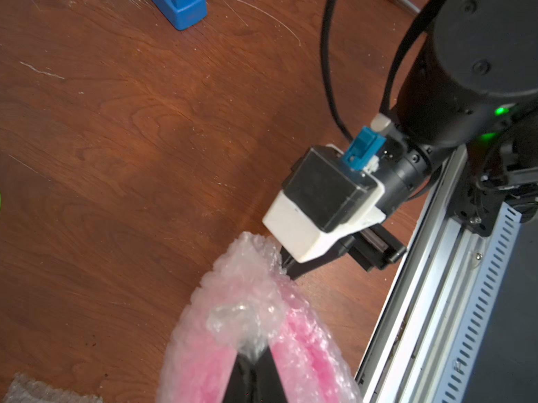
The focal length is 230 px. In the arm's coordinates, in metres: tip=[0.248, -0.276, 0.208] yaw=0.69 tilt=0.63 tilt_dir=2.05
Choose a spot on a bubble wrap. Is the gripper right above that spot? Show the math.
Bubble wrap: at (31, 396)
Where the gripper would land: (231, 280)
Offset right in the image ≈ -0.205 m
Offset up in the image ≈ -0.103 m
Image right, in the arm's axes = (cos(yaw), sin(yaw)) = (cos(0.69), sin(0.69)) = (0.771, 0.637)
Image up, in the arm's axes = (-sin(yaw), cos(yaw)) = (-0.637, 0.771)
Move = offset right × image right + offset up × image up = -0.205 × (0.771, 0.637) + (-0.103) × (-0.637, 0.771) = (-0.092, -0.210) m
Goal = tip + move = (0.248, -0.276) + (-0.092, -0.210) = (0.156, -0.486) m
Length of the move = √((-0.092)² + (-0.210)²) = 0.229 m
Lined up (within 0.02 m)? 0.229 ≥ 0.02, so no
